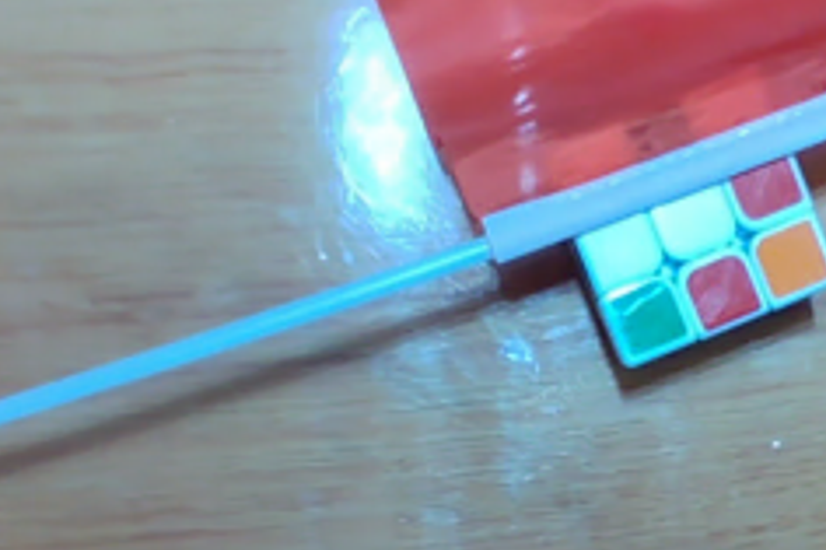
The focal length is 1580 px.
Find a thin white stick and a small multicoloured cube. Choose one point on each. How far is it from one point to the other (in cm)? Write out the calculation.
Thin white stick: pixel (211, 345), depth ≈ 36.7 cm
Small multicoloured cube: pixel (715, 260), depth ≈ 36.9 cm
Gap across the image ≈ 11.9 cm
Depth gap = 36.9 - 36.7 = 0.2 cm
Straight-line distance = √(gap across the image² + depth gap²) = √(11.9² + 0.2²) = 11.9 cm
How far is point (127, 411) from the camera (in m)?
0.43
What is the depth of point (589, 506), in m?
0.43
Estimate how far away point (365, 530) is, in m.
0.43
